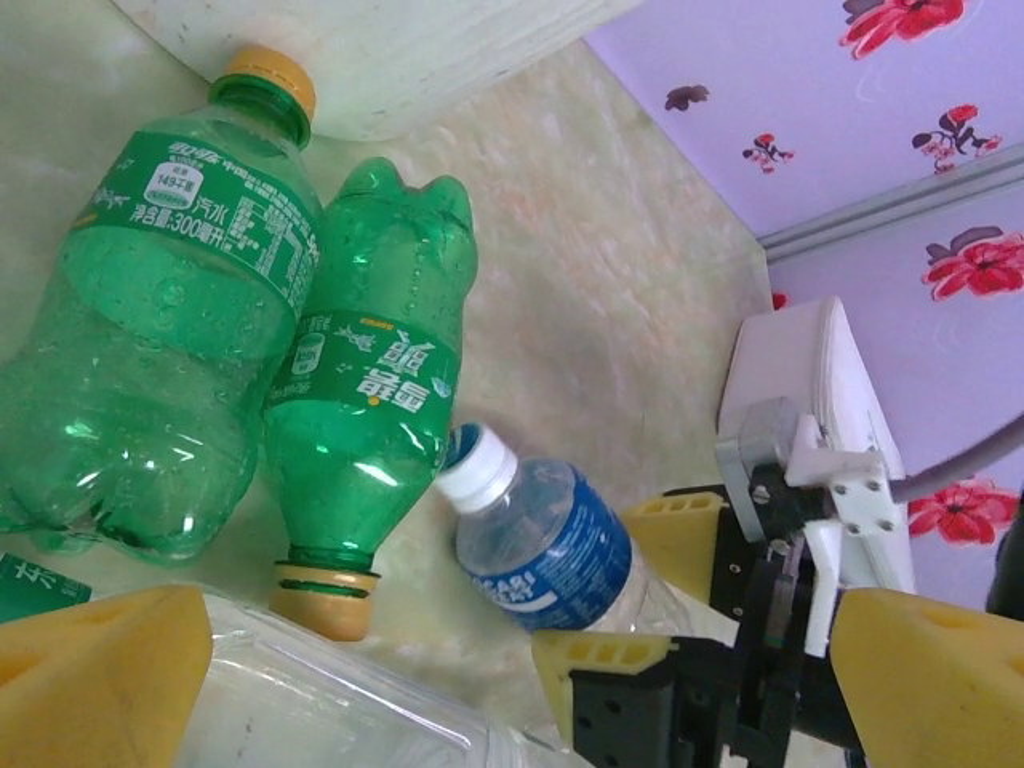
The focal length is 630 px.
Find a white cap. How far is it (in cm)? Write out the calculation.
Position in the image: (477, 472)
Edges: (446, 494), (499, 441)
Apparent size = sqrt((499 - 446)^2 + (494 - 441)^2) = 75 px
Physical size: about 2.9 cm
Distance from the camera = focal length * physical size / apparent size = 630 * 2.9 / 75 = 24.4 cm
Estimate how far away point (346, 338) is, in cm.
19.2
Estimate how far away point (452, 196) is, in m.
0.232
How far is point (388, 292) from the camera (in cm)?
20.4
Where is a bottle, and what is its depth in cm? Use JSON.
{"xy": [136, 383], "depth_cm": 14.0}
